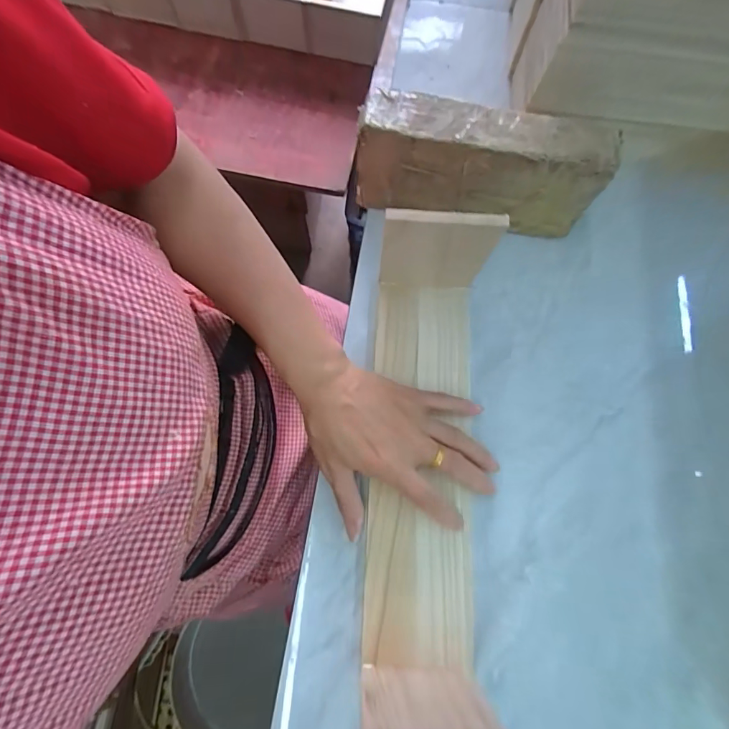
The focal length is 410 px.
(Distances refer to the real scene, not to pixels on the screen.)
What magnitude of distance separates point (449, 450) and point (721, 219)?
0.381 metres

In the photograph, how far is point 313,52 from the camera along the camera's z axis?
0.776m

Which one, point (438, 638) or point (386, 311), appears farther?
point (386, 311)

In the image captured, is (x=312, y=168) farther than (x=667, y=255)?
Yes

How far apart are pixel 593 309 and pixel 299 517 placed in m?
0.359

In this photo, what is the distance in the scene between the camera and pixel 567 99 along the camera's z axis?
0.374 meters

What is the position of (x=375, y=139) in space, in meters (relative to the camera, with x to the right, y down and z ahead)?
(0.009, -0.185, 0.341)

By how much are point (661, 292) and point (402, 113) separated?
30.9cm

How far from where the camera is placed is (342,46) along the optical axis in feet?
2.470

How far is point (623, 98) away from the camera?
0.361 metres

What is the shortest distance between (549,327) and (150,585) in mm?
375

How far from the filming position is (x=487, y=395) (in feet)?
1.266

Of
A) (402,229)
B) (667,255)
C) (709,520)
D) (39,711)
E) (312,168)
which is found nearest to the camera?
(39,711)

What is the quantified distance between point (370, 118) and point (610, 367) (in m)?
0.311

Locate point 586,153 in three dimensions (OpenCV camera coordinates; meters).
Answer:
(0.174, -0.166, 0.325)

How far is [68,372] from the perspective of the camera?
168 millimetres

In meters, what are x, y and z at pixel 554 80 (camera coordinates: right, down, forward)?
(0.165, -0.247, 0.360)

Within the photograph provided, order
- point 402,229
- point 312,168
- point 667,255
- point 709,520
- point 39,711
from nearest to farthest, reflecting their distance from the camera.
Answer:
point 39,711, point 402,229, point 709,520, point 667,255, point 312,168

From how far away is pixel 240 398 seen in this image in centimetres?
35.3

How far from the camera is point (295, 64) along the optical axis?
0.776 m

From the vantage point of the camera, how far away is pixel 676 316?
0.410 metres

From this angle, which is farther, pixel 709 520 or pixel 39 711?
pixel 709 520

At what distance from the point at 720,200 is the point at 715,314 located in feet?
0.401
